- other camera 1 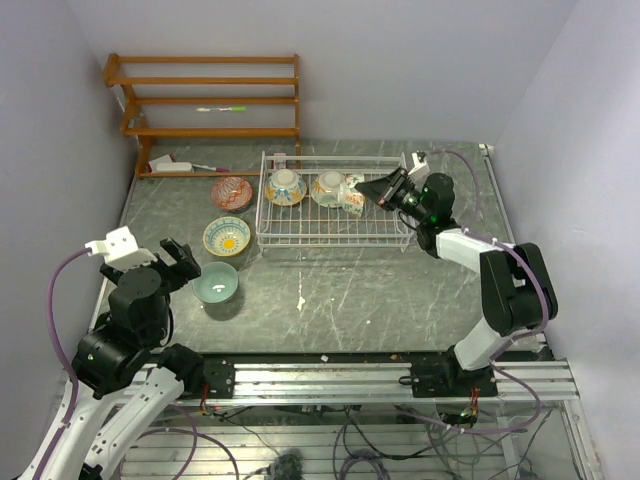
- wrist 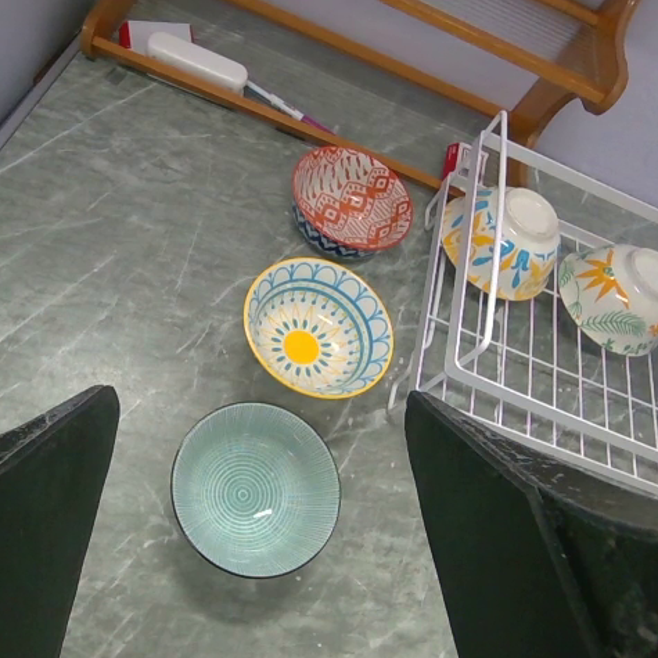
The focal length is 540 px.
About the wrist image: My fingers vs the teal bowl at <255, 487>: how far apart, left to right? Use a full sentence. The sideways correction needed to align the end effector with the teal bowl at <255, 487> is 0.9 centimetres left.
